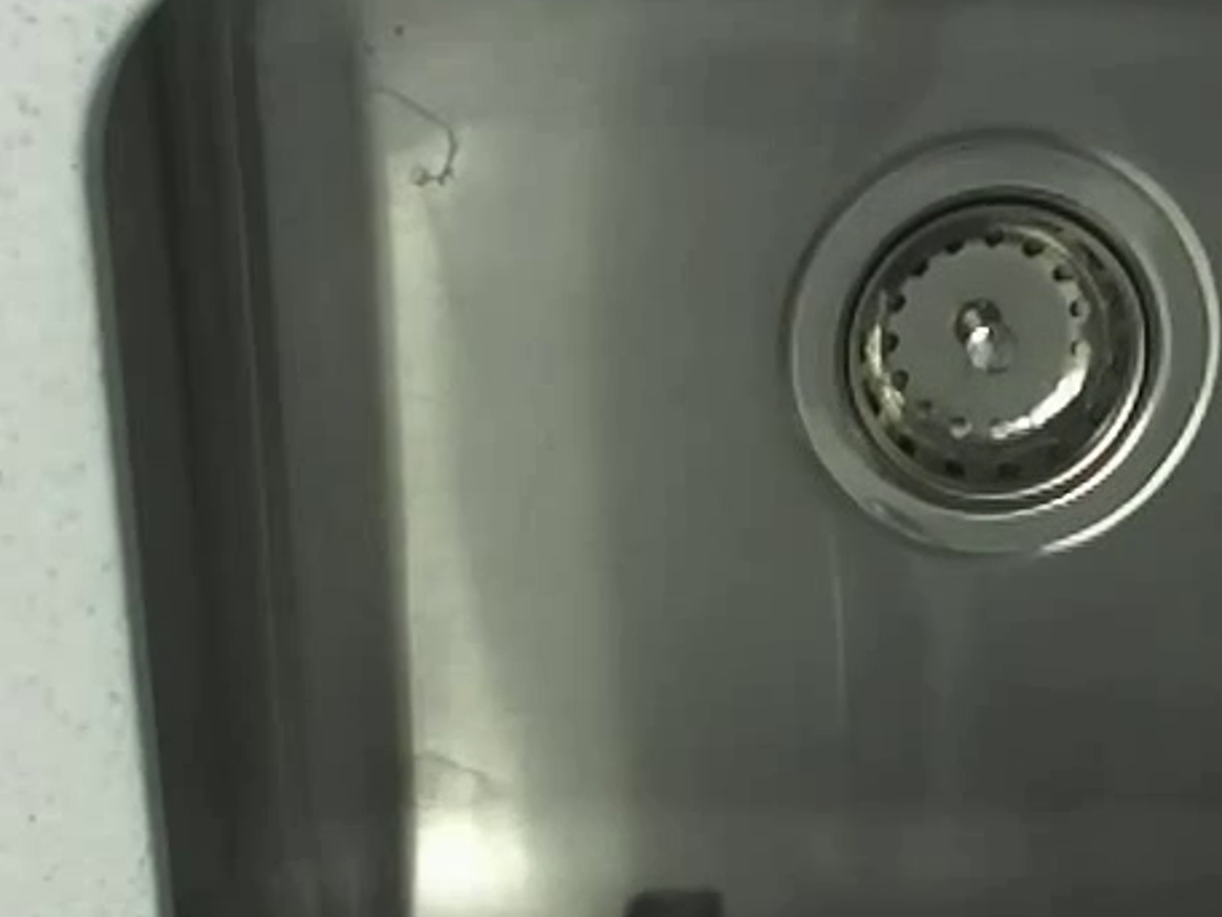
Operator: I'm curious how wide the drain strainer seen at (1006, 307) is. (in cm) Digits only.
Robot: 11.6
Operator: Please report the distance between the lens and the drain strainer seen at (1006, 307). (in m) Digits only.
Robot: 0.541
